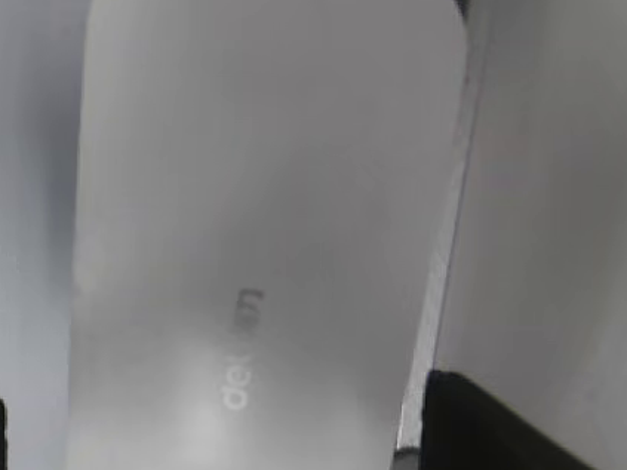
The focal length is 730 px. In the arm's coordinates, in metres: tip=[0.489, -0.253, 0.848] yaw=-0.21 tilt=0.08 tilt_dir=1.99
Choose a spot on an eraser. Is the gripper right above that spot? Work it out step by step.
Eraser: at (258, 286)
Spot straight below the gripper: (212, 370)
Offset right in the image ≈ 0.008 m
Offset up in the image ≈ 0.016 m
Image right, in the arm's axes = (cos(yaw), sin(yaw)) = (cos(-0.21), sin(-0.21)) = (0.978, -0.208)
Image up, in the arm's axes = (-sin(yaw), cos(yaw)) = (0.208, 0.978)
Move = offset right · image right + offset up · image up = 0.008 · (0.978, -0.208) + 0.016 · (0.208, 0.978) = (0.011, 0.014) m
Target = tip + move = (0.489, -0.253) + (0.011, 0.014) = (0.500, -0.239) m
Length of the move = √(0.011² + 0.014²) = 0.018 m
Lined up (within 0.02 m)? 0.018 < 0.02, so yes
